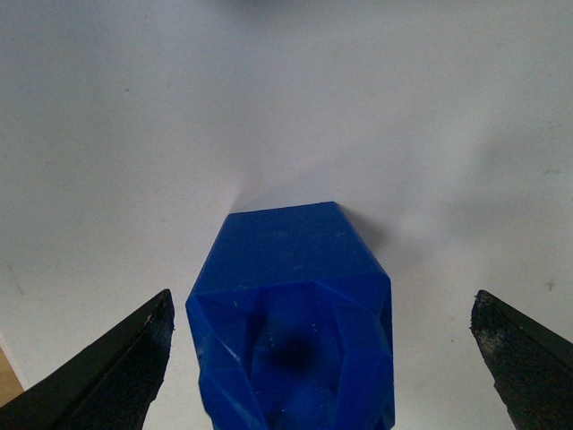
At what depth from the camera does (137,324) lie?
81mm

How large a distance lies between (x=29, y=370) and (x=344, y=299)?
154mm

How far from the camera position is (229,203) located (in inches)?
5.54

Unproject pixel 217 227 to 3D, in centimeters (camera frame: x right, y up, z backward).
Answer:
(-2.8, -0.3, -14.3)

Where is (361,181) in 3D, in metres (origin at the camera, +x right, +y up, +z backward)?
(0.030, 0.015, -0.143)

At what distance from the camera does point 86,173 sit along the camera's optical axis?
0.133 meters

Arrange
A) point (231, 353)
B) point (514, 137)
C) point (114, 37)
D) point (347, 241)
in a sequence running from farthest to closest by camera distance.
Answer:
1. point (514, 137)
2. point (114, 37)
3. point (347, 241)
4. point (231, 353)

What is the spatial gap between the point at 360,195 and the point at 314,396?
0.087 meters

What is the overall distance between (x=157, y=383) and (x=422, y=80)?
0.134m

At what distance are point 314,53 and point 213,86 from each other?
39mm

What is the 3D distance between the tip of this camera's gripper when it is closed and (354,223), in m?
0.055

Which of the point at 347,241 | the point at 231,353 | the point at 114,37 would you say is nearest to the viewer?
the point at 231,353

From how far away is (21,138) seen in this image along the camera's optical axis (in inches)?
5.05

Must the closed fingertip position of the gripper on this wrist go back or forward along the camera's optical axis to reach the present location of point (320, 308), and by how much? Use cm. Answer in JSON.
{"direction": "back", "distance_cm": 2.2}

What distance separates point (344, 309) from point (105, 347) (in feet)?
0.167

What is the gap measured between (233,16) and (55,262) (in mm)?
116

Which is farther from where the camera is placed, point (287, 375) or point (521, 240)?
point (521, 240)

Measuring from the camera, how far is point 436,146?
5.58 inches

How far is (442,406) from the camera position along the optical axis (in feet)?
0.583

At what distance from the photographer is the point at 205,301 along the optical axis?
78mm

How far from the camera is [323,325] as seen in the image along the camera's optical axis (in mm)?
78

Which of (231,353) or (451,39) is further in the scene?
(451,39)

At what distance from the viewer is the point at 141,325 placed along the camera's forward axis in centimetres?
8.1

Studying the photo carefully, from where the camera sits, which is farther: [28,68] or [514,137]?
[514,137]

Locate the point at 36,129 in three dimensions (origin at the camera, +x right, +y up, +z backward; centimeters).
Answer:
(-9.1, 3.3, -12.8)

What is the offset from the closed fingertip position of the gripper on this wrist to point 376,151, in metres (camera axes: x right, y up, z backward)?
(0.027, 0.049, -0.040)

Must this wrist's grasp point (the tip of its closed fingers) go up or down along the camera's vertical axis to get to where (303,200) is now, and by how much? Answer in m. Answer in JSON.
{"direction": "up", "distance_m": 0.030}
